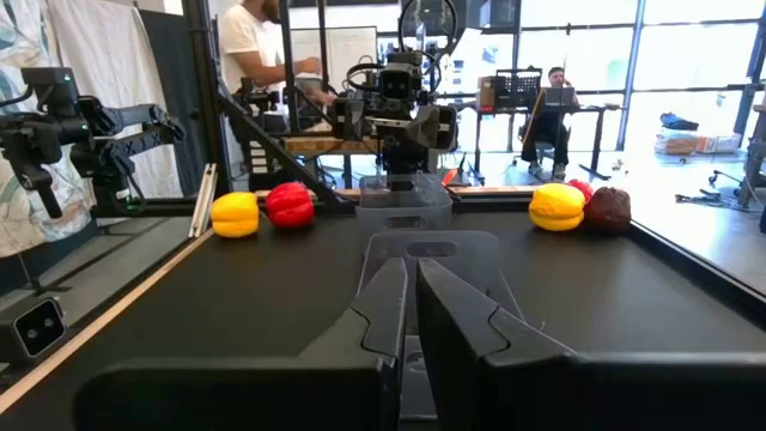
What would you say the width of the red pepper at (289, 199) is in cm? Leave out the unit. 8.2
